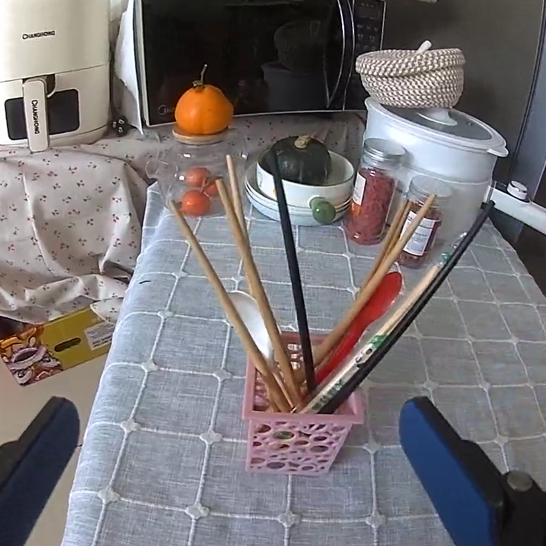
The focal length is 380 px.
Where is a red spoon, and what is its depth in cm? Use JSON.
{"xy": [387, 290], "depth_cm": 24.8}
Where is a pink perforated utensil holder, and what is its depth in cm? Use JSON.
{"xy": [283, 442], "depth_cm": 25.0}
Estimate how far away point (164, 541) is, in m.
0.240
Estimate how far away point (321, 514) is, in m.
0.259
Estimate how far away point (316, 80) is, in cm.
60.5
